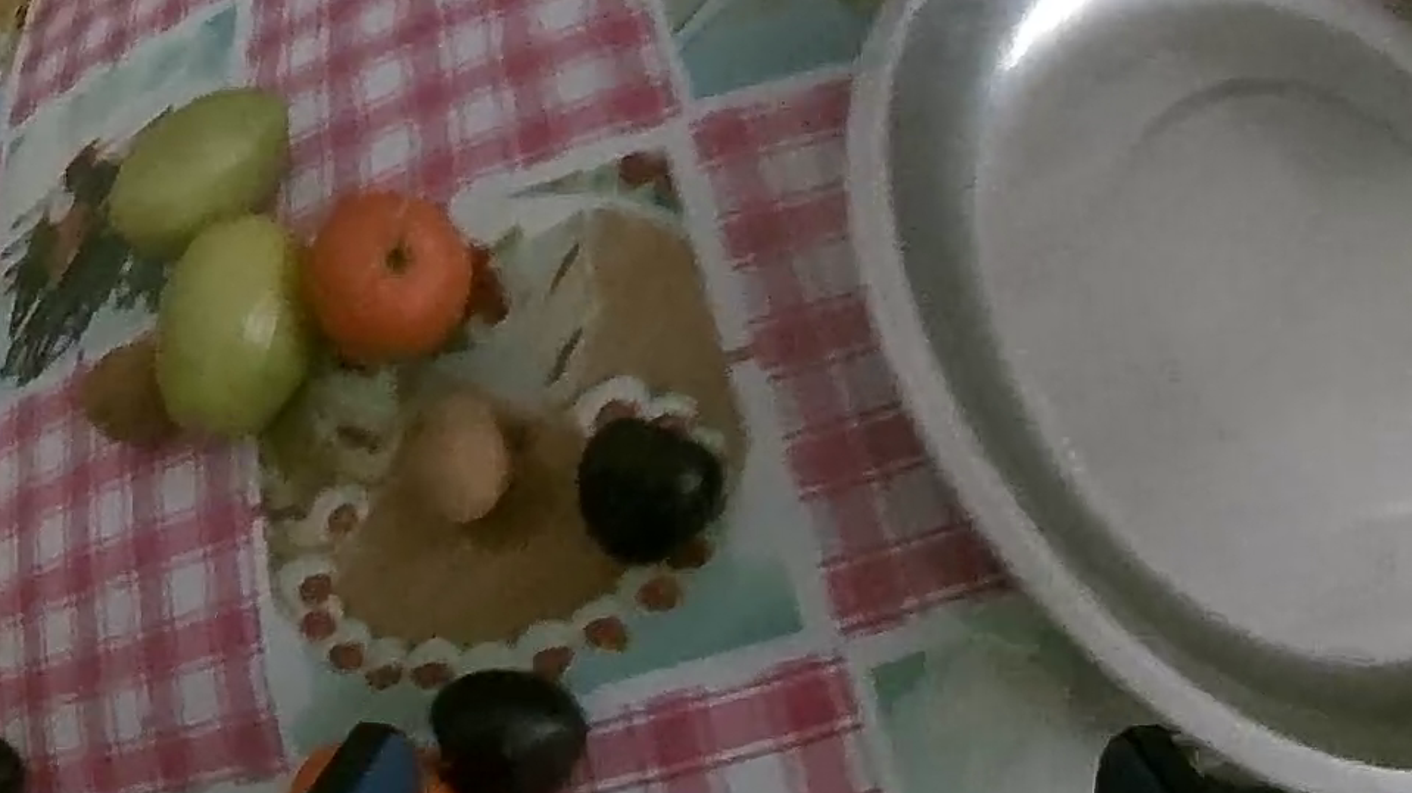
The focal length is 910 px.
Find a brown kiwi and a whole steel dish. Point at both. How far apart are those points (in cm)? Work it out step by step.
Brown kiwi: at (461, 453), depth ~ 16.5 cm
Whole steel dish: at (1302, 299), depth ~ 17.7 cm
Gap in the image plane ~ 18.5 cm
Depth gap = 17.7 - 16.5 = 1.2 cm
Distance = sqrt(gap in the image plane**2 + depth gap**2) = sqrt(18.5**2 + 1.2**2) = 18.5 cm
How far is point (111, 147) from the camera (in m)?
0.228
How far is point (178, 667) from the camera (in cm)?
18.3
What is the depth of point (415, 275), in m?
0.171
